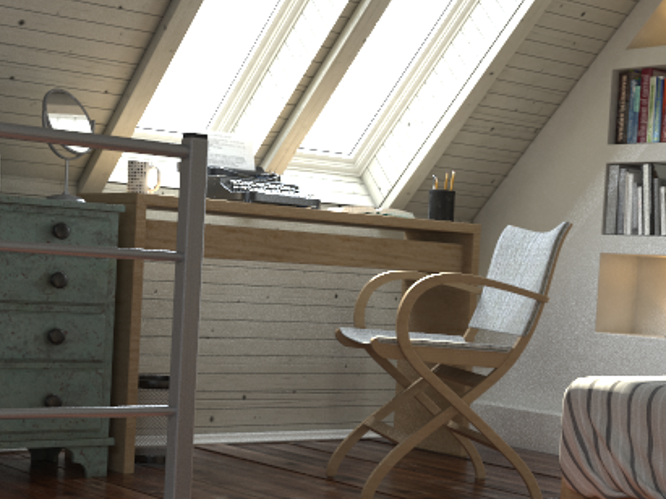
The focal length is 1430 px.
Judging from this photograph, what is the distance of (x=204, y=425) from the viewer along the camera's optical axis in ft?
16.1

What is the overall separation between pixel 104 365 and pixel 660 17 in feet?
7.54

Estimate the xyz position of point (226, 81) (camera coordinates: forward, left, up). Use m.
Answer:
(4.90, 0.36, 0.56)

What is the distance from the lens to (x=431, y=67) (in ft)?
16.7

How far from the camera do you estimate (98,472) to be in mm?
4044

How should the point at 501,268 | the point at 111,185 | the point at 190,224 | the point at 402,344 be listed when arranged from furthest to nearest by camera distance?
the point at 111,185, the point at 501,268, the point at 402,344, the point at 190,224

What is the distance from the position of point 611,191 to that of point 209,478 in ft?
6.09

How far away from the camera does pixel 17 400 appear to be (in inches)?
153

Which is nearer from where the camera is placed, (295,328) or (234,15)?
(234,15)

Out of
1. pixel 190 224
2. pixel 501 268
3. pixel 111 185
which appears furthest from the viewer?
pixel 111 185

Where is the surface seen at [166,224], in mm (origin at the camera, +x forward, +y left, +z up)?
(4226, 483, 70)

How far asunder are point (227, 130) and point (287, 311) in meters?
0.67

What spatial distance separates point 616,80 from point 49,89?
201 cm

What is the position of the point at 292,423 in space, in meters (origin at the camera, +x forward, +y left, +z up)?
(5.12, 0.14, -0.63)

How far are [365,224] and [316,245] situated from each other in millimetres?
200

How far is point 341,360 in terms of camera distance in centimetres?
524

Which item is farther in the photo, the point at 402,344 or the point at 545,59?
the point at 545,59

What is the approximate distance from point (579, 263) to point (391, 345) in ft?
5.15

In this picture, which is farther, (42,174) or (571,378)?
(571,378)

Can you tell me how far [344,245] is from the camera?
461 cm

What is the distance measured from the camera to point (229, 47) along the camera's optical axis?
4.78 meters

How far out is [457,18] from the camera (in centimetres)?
497

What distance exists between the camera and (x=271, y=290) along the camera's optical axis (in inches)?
199
